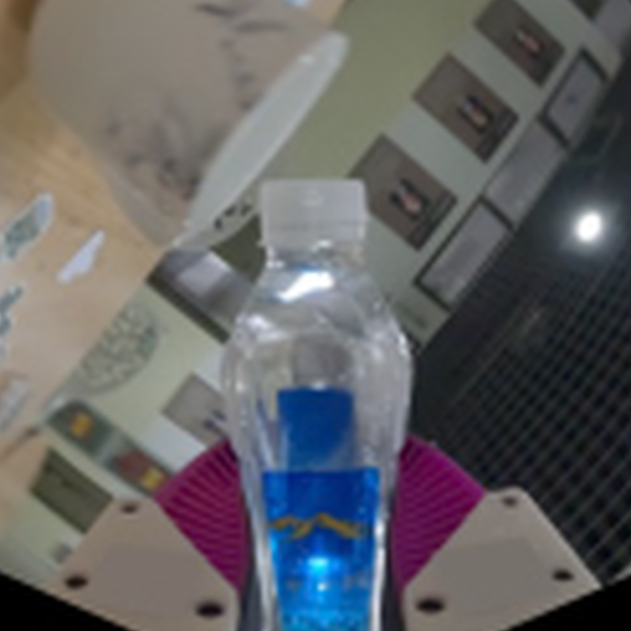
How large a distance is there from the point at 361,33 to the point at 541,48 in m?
1.638

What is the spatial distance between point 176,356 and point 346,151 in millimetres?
2329

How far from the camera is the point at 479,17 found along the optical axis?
9.870 feet

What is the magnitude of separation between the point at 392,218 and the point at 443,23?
1767mm

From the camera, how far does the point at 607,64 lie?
3049mm

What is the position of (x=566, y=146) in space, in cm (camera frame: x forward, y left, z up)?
(340.6, -229.9, 147.2)

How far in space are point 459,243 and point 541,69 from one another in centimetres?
178.4

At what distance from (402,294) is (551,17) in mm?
2959

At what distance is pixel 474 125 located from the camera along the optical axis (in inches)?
133.37

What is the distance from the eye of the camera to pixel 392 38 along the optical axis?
3126 mm

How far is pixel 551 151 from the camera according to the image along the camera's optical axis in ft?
11.268

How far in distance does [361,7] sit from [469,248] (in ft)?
7.528

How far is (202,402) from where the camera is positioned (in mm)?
4105

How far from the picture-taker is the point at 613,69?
3062 mm

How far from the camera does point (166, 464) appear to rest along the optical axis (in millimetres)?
4397

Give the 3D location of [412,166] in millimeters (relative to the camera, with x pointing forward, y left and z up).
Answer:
(3545, -819, 1229)

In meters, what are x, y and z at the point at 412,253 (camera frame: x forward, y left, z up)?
(3.837, -0.852, 0.528)

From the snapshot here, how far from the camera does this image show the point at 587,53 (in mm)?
3037
